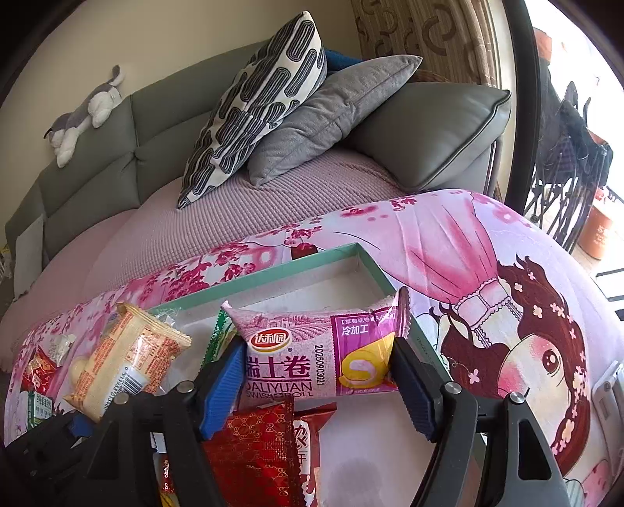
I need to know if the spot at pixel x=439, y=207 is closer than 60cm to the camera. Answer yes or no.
yes
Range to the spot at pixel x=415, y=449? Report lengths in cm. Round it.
11cm
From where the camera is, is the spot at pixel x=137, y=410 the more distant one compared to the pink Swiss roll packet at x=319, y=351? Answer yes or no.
no
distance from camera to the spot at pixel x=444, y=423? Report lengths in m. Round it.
0.06m
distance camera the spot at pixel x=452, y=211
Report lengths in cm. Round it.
27cm
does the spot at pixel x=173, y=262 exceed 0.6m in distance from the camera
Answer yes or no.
no
